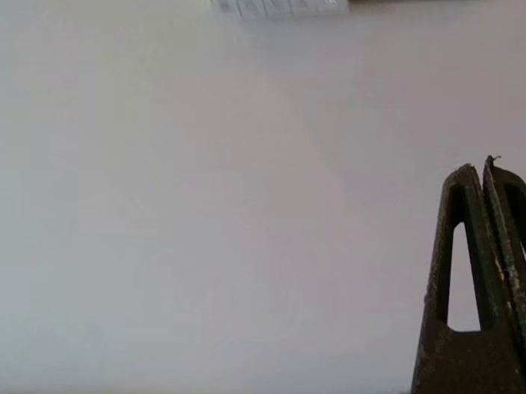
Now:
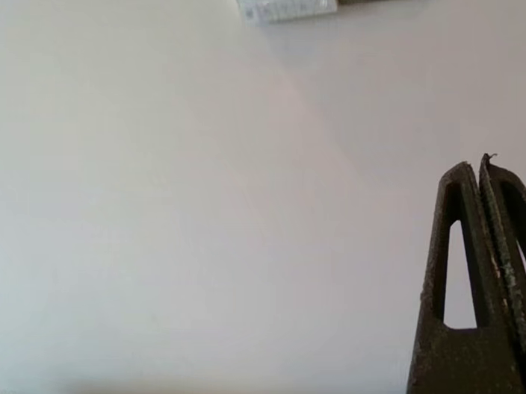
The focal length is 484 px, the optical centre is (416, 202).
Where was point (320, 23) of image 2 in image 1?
[321, 21]
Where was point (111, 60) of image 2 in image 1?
[28, 47]
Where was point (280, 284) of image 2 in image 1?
[249, 303]
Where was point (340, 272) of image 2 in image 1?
[320, 293]
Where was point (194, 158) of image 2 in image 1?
[146, 170]
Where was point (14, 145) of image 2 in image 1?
out of view
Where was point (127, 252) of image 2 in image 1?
[60, 267]
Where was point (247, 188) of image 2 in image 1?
[214, 205]
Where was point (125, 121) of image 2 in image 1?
[51, 122]
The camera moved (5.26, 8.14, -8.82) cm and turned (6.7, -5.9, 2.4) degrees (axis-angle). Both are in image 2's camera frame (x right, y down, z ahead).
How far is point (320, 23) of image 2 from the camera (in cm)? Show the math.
In image 1: (321, 21)
Lens distortion: small
Corrected for the turn = (321, 21) rotated by (-6.7, 5.9, -2.4) degrees = (368, 88)
Shift in y = 88 - 23 = 65 px
Pixels from centre = 88 - 202 = -114 px
Depth = (focal length * move down - pixels from centre * move ahead) / shift = (484 * 8.14 - (-114) * (-8.82)) / 65 = (3939.76 - 1005.48) / 65 = 2934.28 / 65 = 45.1 cm
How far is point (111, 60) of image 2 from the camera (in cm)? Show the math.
In image 1: (28, 47)
Lens distortion: too large to triangulate
Estimated depth ≈ 47.3 cm
